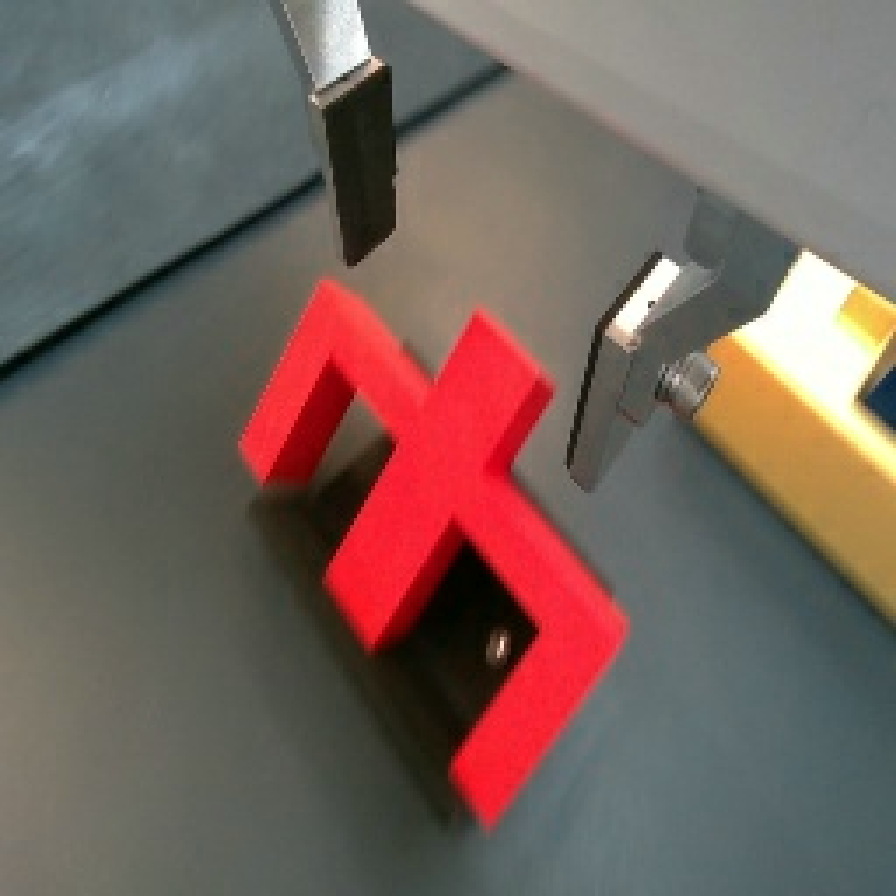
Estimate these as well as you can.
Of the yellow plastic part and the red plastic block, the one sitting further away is the yellow plastic part.
